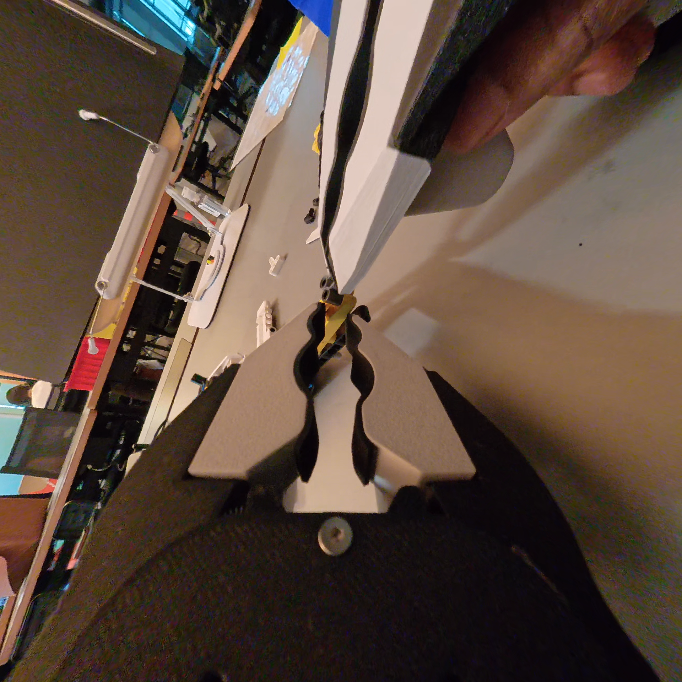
Of the point at [405, 366] and the point at [225, 299], which is a longer way from the camera? -> the point at [225, 299]
Guess how far the point at [85, 445] is from the lens. -> 1.450 m
please estimate depth for the point at [106, 231] -> 0.369 m
What's the depth to the point at [31, 288]? -> 0.352 m
Checking: how far is the point at [352, 417] from the point at [225, 299]? -> 0.346 m
